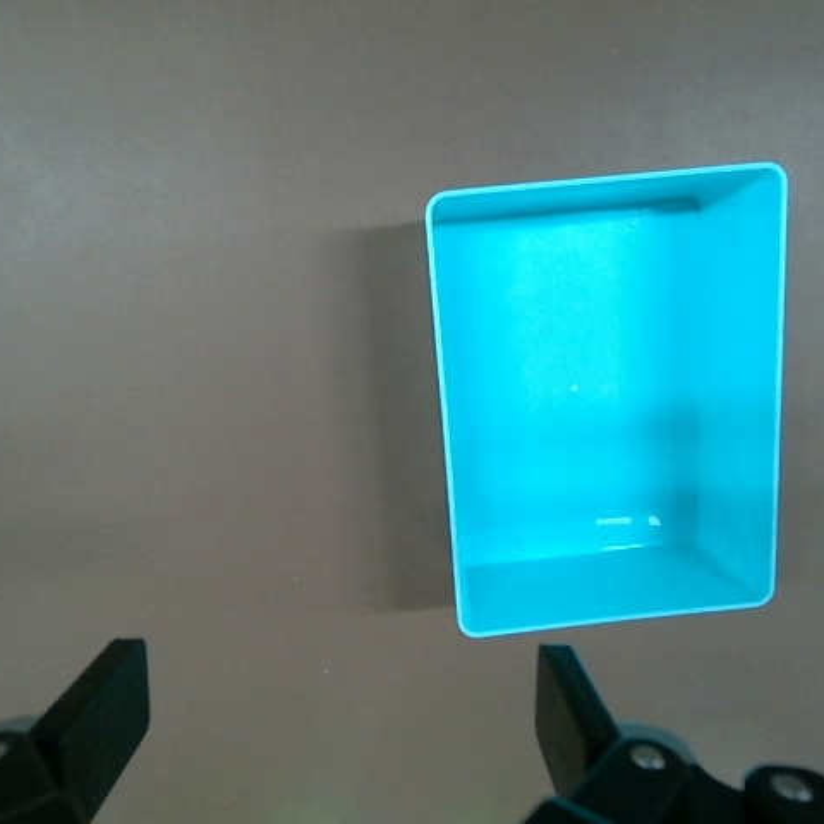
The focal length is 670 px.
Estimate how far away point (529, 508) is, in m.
0.584
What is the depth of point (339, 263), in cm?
53.5
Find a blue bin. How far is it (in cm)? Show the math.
Position in the image: (611, 308)
Endpoints: (443, 413), (780, 386)
Span in the image = sqrt((780 - 443)**2 + (413 - 386)**2) = 338 px
Physical span ~ 25.7 cm
Depth = focal length * physical span / span in the image = 670 * 25.7 / 338 = 50.9 cm
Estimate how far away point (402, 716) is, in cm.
62.2
